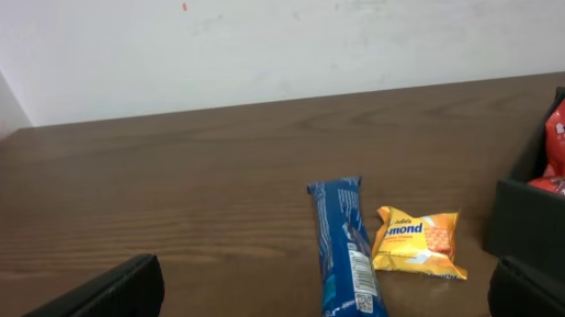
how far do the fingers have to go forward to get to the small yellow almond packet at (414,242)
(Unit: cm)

14.7 centimeters.

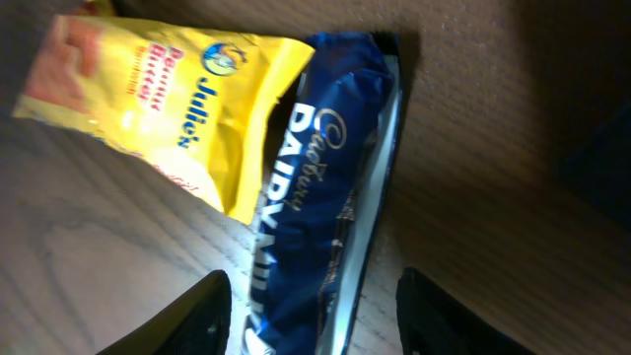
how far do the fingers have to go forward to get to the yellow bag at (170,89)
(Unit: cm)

3.5 centimeters.

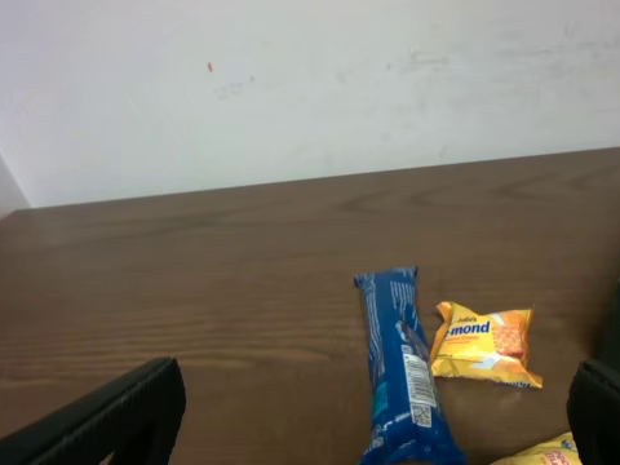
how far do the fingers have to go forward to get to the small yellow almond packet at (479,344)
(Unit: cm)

14.7 centimeters.

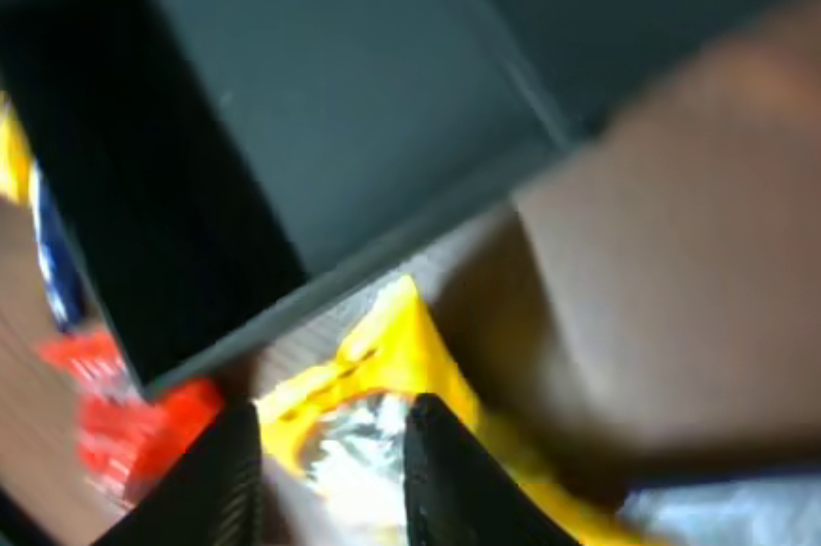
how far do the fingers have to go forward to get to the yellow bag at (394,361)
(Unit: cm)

10.4 centimeters.

